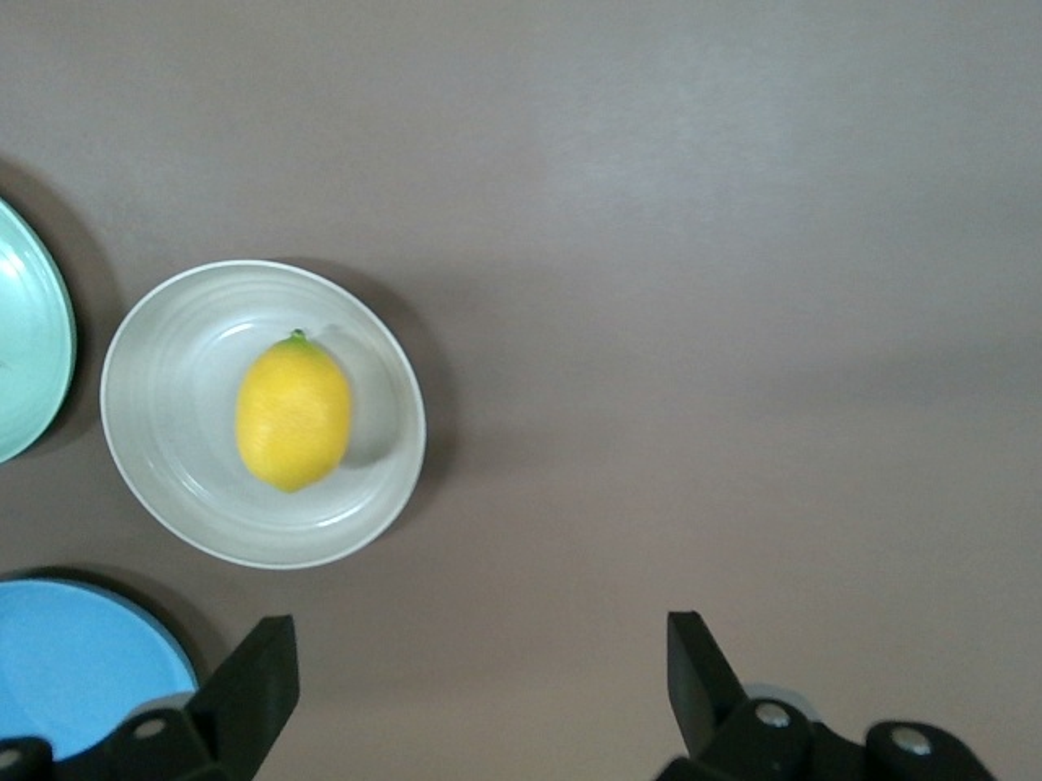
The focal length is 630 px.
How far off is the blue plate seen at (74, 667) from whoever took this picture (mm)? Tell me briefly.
I'd estimate 449 mm.
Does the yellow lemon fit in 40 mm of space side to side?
No.
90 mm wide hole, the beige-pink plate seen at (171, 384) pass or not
No.
